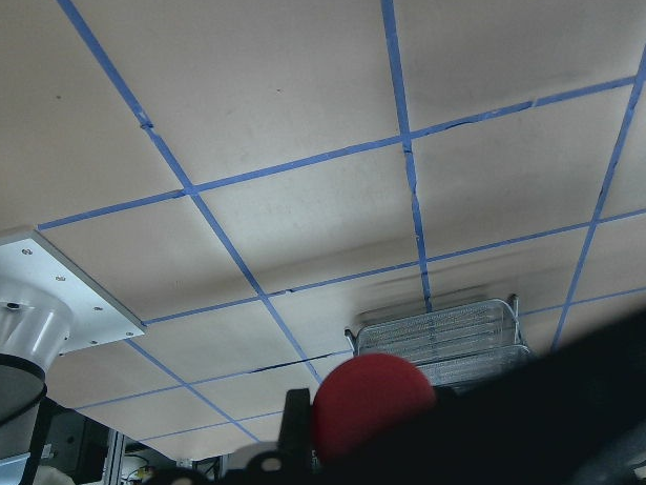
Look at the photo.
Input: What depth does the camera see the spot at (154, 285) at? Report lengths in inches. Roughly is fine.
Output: 26
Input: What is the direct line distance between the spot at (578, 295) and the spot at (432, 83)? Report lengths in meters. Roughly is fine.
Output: 0.55
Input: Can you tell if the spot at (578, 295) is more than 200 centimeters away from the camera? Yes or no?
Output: No
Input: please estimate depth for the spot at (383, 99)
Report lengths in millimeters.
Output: 466
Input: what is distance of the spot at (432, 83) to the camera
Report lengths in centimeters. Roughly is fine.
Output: 46
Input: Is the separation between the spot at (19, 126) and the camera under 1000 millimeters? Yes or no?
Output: Yes
